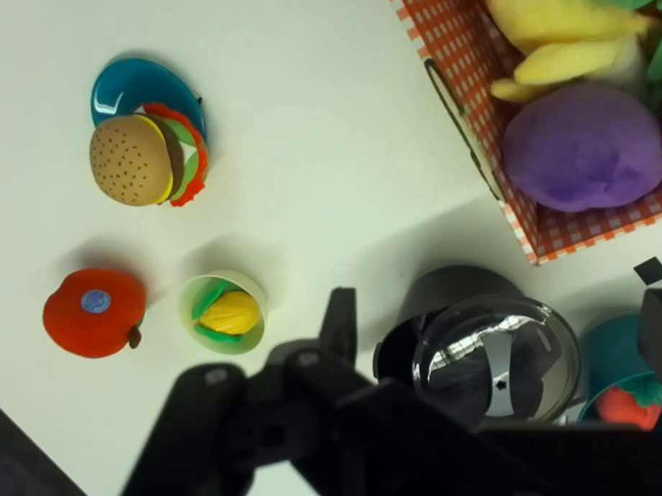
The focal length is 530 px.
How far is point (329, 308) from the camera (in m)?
0.142
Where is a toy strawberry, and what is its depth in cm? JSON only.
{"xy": [627, 409], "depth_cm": 39.1}
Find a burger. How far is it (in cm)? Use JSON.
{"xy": [133, 161], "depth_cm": 36.0}
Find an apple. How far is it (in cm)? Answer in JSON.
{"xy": [95, 316], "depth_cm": 44.0}
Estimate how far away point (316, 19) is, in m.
0.364
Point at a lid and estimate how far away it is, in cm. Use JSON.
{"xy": [498, 360], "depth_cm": 33.8}
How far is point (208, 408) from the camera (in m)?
0.099
